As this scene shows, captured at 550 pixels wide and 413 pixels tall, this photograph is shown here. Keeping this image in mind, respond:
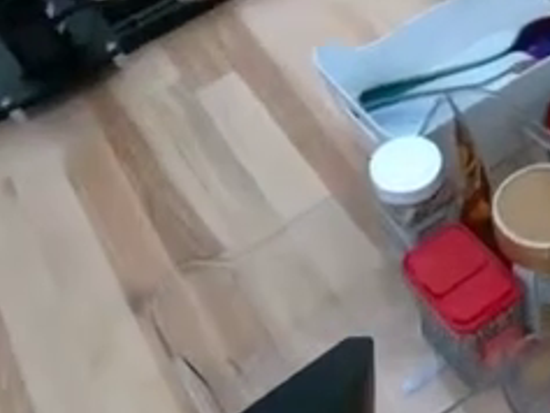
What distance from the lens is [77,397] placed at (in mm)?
564

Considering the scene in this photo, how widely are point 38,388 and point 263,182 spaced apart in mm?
226

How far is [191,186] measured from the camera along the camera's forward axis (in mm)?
662

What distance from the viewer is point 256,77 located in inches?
28.47

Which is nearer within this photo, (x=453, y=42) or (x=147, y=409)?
(x=147, y=409)

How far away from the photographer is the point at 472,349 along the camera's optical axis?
0.418 m

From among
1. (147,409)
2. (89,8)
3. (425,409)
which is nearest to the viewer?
(425,409)

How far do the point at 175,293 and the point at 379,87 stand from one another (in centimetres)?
22.9

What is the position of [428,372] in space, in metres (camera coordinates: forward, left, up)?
(0.485, -0.100, -0.109)

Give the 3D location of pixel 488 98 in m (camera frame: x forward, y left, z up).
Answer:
(0.504, -0.146, 0.074)

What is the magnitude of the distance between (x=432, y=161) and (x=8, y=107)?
469 mm

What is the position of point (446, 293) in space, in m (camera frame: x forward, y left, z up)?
(0.420, -0.098, -0.049)

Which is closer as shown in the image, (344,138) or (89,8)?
(344,138)

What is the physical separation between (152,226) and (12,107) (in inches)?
8.66

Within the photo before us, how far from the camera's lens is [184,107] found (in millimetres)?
727

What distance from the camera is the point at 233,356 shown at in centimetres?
54.3

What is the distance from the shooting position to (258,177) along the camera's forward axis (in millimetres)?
644

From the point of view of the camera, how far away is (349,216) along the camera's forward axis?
0.589 m

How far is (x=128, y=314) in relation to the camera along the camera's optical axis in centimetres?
59.6

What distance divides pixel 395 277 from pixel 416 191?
0.374 ft

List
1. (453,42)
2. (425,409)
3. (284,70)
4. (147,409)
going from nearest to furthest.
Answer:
1. (425,409)
2. (147,409)
3. (453,42)
4. (284,70)

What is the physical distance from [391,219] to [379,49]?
0.634 ft

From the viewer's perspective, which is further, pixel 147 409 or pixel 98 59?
pixel 98 59
